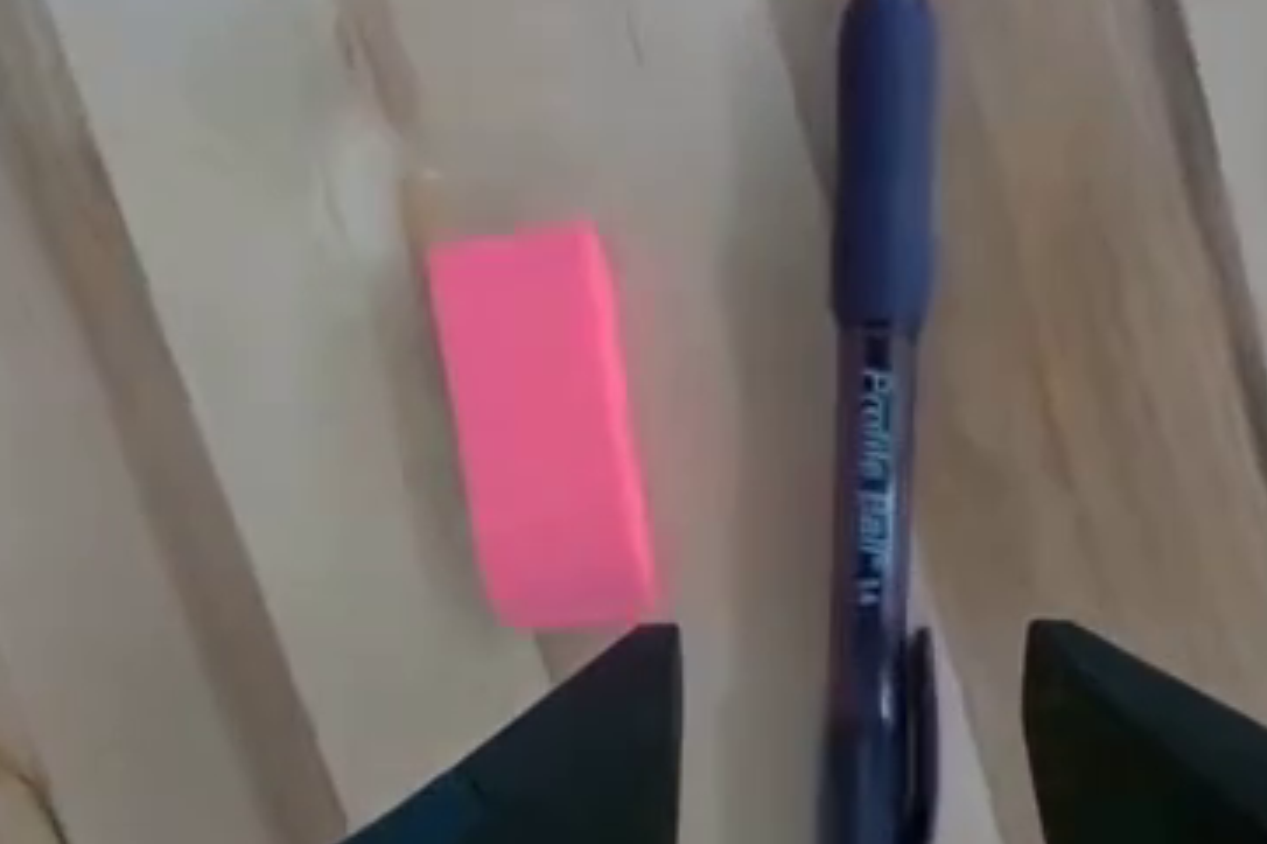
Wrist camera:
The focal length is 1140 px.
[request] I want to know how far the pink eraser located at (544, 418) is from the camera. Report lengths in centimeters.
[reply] 14 centimeters.
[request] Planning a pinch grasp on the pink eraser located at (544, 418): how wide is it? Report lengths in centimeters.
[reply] 2 centimeters.
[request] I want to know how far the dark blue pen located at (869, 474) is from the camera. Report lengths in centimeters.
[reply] 13 centimeters.
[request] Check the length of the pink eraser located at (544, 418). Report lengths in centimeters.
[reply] 5 centimeters.
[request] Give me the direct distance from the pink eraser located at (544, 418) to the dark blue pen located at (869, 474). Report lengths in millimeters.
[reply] 40 millimeters.
